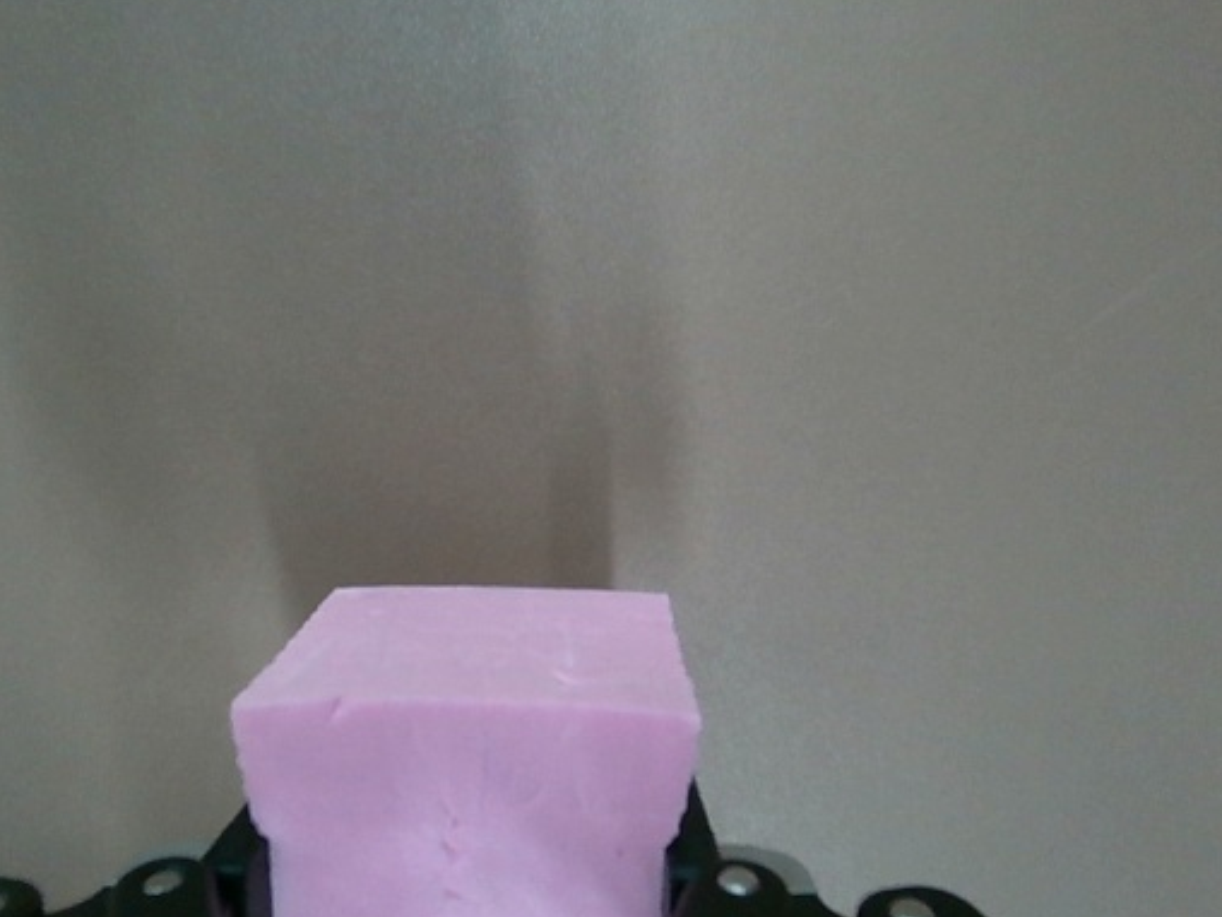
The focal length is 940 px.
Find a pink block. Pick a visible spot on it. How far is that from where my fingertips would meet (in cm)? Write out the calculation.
Where the fingertips would meet: at (483, 829), depth ≈ 16.4 cm
Pink block: at (467, 756), depth ≈ 12.3 cm
Forward = object depth - fingertip depth = 12.3 - 16.4 = -4.1 cm
Right of the fingertips ≈ 0.1 cm
Down from the fingertips ≈ -2.5 cm
Straight-line distance = sqrt(forward^2 + right^2 + down^2) = sqrt((-4.1)^2 + 0.1^2 + (-2.5)^2) = 4.8 cm
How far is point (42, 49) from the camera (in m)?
0.20
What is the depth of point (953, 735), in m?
0.22
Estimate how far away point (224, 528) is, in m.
0.21
